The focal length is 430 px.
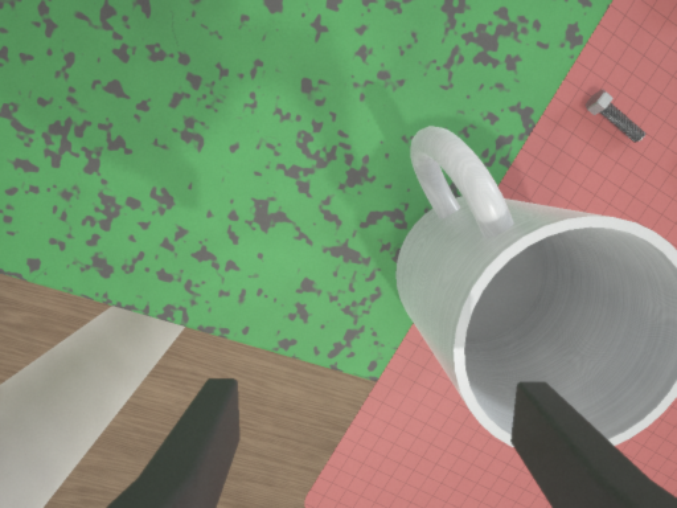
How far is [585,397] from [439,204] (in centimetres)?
8.7

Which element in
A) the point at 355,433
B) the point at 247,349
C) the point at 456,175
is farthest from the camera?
the point at 247,349

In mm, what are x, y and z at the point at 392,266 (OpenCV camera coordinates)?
(26, 6, 207)

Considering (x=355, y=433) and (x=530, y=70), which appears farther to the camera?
(x=355, y=433)

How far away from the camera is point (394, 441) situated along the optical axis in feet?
0.74

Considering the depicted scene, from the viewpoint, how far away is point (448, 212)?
0.18 metres

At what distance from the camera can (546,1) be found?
18.7 centimetres

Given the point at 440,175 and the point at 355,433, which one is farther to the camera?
the point at 355,433

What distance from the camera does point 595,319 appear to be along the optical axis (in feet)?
0.55

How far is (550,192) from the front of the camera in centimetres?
20.4

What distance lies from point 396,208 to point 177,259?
10.4 centimetres

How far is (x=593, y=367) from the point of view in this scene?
0.521 ft

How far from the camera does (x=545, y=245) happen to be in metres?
0.20

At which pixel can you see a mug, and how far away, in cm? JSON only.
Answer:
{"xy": [541, 302], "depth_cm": 20.5}

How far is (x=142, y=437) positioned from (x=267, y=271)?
3.834 feet

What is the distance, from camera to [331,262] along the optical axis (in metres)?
0.20

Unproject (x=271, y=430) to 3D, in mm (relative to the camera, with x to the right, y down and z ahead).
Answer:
(-181, 478, 1169)

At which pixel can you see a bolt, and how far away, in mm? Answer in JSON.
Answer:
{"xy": [614, 115], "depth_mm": 191}

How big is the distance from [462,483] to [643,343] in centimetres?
13.4
